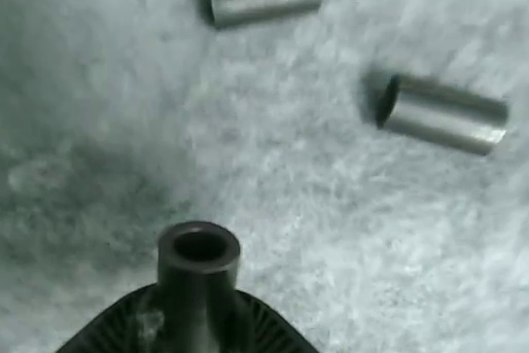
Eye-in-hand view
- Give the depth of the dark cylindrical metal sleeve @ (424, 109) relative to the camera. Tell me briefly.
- The distance between the lens and the dark cylindrical metal sleeve @ (424, 109) is 14.7 centimeters.
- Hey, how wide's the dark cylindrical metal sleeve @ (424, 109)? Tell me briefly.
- In reality, the dark cylindrical metal sleeve @ (424, 109) is 1.7 centimeters wide.
